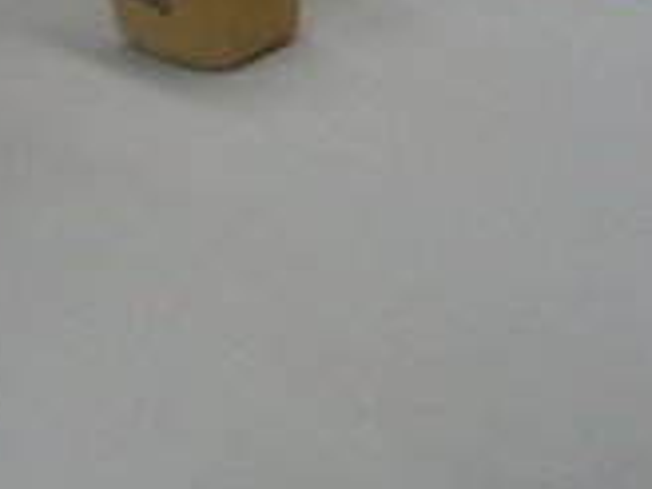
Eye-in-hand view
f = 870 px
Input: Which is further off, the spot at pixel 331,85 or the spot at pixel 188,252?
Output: the spot at pixel 331,85
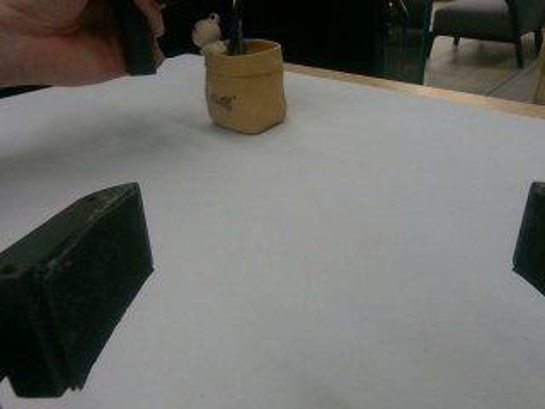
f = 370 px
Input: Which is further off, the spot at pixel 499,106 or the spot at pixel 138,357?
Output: the spot at pixel 499,106
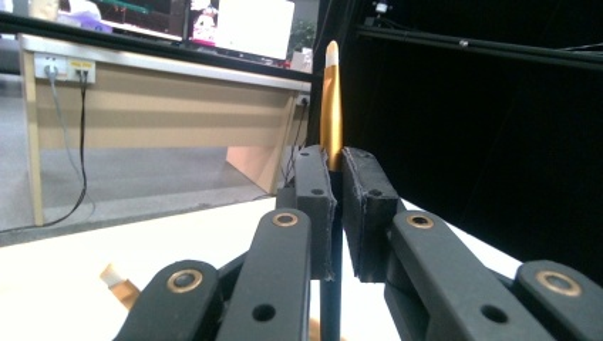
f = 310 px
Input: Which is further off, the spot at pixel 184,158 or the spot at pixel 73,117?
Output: the spot at pixel 184,158
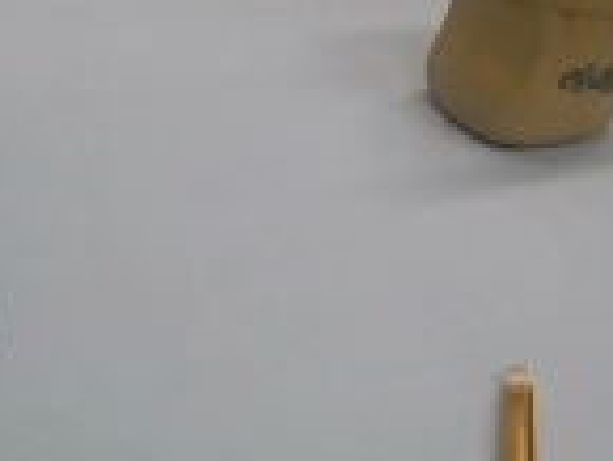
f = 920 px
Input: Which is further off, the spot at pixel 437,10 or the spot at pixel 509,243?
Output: the spot at pixel 437,10
